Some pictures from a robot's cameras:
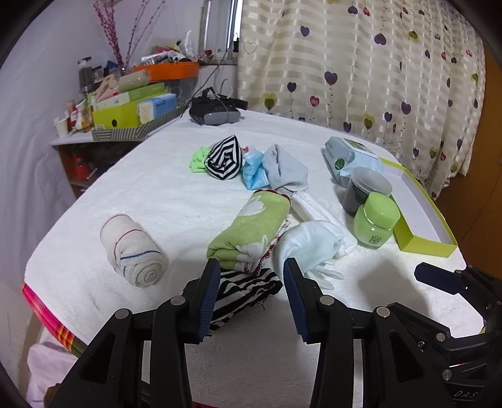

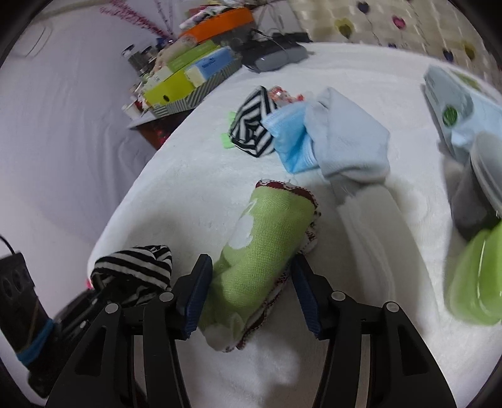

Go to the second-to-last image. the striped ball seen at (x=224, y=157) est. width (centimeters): 6
